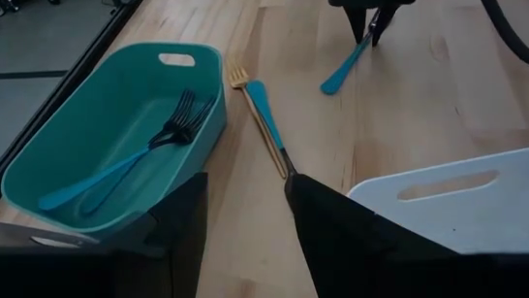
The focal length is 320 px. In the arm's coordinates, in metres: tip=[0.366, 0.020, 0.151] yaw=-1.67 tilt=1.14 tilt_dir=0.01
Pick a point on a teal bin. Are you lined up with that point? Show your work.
Teal bin: at (105, 123)
Where the gripper would land if lowered straight down: below the image
Error right in the image: about -0.178 m
Error up in the image: about 0.196 m
Image right, in the arm's axes = (cos(yaw), sin(yaw)) = (cos(-1.67), sin(-1.67)) = (-0.099, -0.995)
Image up, in the arm's axes = (-sin(yaw), cos(yaw)) = (0.995, -0.099)
Move = error right * image right + error up * image up = -0.178 * (-0.099, -0.995) + 0.196 * (0.995, -0.099) = (0.213, 0.158) m
Goal = tip + move = (0.366, 0.020) + (0.213, 0.158) = (0.579, 0.178) m
Distance to move = sqrt(0.213^2 + 0.158^2) = 0.265 m
Lined up (within 0.02 m)? 0.265 >= 0.02, so no
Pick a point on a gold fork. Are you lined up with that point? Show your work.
Gold fork: at (238, 76)
Where the gripper would land if lowered straight down: below the image
Error right in the image: about -0.026 m
Error up in the image: about 0.265 m
Image right, in the arm's axes = (cos(yaw), sin(yaw)) = (cos(-1.67), sin(-1.67)) = (-0.099, -0.995)
Image up, in the arm's axes = (-sin(yaw), cos(yaw)) = (0.995, -0.099)
Move = error right * image right + error up * image up = -0.026 * (-0.099, -0.995) + 0.265 * (0.995, -0.099) = (0.266, 0.000) m
Goal = tip + move = (0.366, 0.020) + (0.266, 0.000) = (0.632, 0.020) m
Distance to move = sqrt(0.266^2 + 0.000^2) = 0.266 m
Lined up (within 0.02 m)? 0.266 >= 0.02, so no
